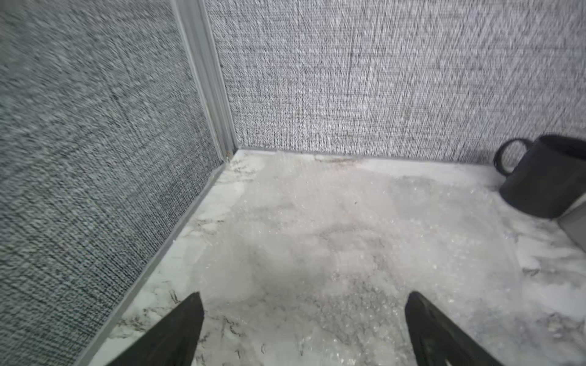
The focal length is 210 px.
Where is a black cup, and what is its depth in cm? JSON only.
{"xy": [529, 186], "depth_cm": 31.0}
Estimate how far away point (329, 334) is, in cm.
20.8
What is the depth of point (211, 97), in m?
0.457
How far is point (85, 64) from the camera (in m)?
0.262
